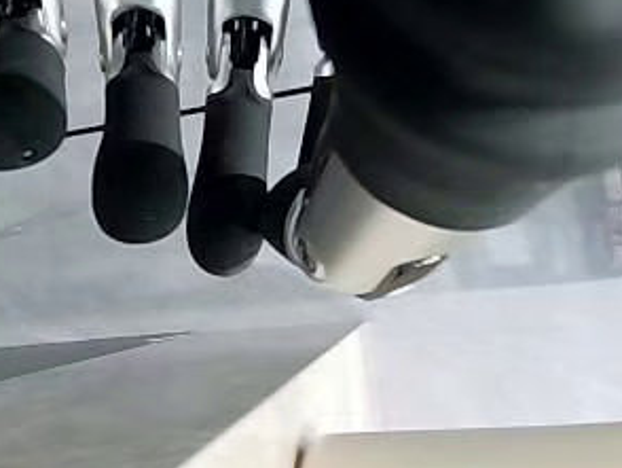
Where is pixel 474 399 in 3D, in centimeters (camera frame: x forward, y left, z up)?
(53.9, -12.5, -12.7)

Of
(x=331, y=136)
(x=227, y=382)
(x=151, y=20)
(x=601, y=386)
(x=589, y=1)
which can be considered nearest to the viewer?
(x=589, y=1)

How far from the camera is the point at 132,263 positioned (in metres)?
0.59

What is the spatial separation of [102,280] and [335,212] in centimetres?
52.9

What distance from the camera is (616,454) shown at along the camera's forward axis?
19.3 cm

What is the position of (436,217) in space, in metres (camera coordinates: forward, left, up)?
(0.091, -0.017, 0.002)

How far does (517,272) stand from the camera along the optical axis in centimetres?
53.9

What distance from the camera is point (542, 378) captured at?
1.749ft

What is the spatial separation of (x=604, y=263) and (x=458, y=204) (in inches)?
19.21

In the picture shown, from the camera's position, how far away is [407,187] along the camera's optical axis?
0.286 feet

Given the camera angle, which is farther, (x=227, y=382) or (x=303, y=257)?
(x=227, y=382)

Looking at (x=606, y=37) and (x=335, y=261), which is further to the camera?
(x=335, y=261)

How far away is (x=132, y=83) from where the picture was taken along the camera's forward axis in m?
0.13

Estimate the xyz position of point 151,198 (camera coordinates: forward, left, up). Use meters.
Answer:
(0.134, 0.033, 0.007)

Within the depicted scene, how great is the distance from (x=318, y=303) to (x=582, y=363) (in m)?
0.20

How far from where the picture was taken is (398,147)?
0.266 feet

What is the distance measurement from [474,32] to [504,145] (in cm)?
1.6

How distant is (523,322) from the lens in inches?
21.14

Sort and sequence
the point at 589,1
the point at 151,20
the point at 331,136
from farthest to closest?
the point at 151,20
the point at 331,136
the point at 589,1

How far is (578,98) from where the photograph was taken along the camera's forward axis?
66 mm

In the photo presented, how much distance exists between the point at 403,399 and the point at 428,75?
50.2 cm

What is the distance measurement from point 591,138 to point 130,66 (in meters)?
0.10

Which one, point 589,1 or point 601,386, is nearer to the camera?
point 589,1
